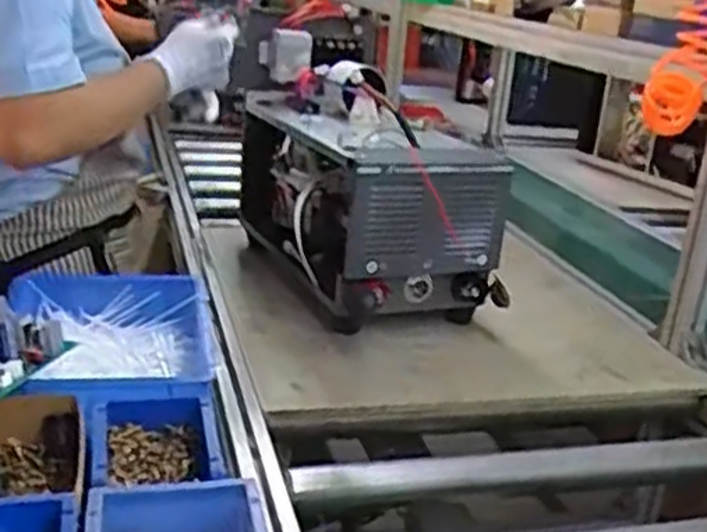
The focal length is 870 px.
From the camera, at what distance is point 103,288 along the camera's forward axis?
103.2 centimetres

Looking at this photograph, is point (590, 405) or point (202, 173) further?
point (202, 173)

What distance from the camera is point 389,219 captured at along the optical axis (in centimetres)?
111.3

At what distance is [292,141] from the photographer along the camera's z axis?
1.275m

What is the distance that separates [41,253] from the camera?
1.183 meters

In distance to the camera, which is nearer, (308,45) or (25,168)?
(25,168)

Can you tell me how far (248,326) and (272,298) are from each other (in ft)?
0.442

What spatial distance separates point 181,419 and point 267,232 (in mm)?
639

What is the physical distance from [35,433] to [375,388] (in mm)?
402

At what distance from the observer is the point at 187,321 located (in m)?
1.025

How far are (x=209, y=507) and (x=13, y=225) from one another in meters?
0.636

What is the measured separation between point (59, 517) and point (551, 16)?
4.630 feet

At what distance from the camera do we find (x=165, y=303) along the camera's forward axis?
3.350ft

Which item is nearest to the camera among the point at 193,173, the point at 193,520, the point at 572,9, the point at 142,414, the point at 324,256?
the point at 193,520

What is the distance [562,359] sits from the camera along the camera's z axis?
119.9 cm

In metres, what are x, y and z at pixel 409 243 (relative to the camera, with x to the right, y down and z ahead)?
(0.073, -0.029, 1.140)

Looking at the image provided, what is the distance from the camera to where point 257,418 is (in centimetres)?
98.3

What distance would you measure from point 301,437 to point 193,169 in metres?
1.149

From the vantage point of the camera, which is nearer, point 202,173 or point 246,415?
point 246,415

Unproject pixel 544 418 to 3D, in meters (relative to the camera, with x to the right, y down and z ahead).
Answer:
(0.238, 0.189, 1.071)

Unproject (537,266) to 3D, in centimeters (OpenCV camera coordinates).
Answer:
(32.9, 0.0, 155.1)

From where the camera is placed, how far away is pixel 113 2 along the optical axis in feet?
7.708

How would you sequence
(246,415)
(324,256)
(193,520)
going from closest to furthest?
(193,520) → (246,415) → (324,256)
